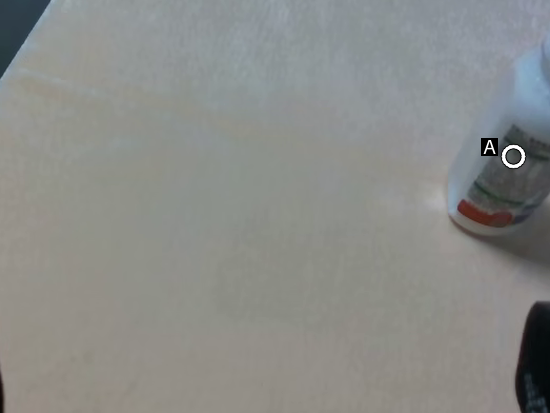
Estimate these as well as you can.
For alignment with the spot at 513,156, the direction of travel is right.
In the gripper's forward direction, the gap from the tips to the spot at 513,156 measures 24.2 centimeters.
